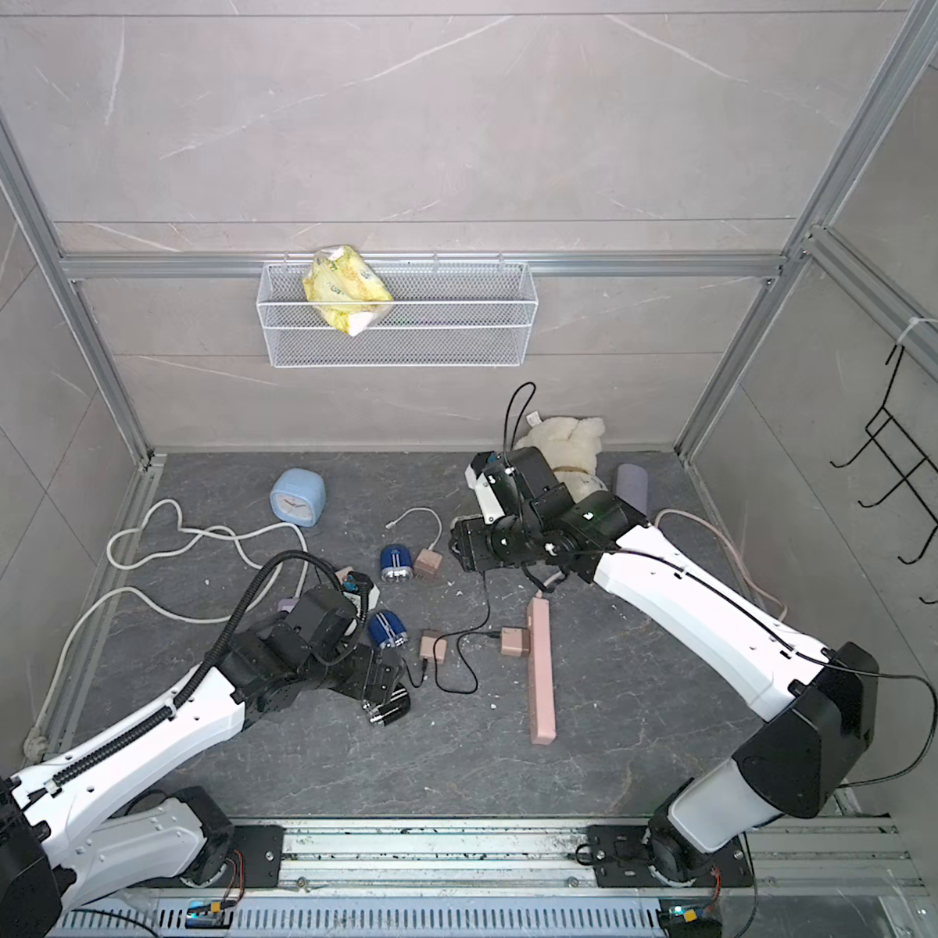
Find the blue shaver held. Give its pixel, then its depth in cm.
(397, 563), 101.3 cm
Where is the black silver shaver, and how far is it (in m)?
(399, 702), 0.858 m
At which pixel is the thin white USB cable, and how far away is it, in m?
(392, 524), 1.092 m
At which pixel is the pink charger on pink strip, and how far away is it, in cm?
(515, 642), 92.7 cm
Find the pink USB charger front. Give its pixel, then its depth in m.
(427, 561), 1.025 m
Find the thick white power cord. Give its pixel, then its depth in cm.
(162, 610), 96.9 cm
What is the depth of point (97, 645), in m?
0.970
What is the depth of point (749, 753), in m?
0.470
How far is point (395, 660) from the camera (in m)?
0.702
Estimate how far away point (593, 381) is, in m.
1.125
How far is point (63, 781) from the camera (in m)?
0.430
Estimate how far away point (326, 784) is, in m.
0.817
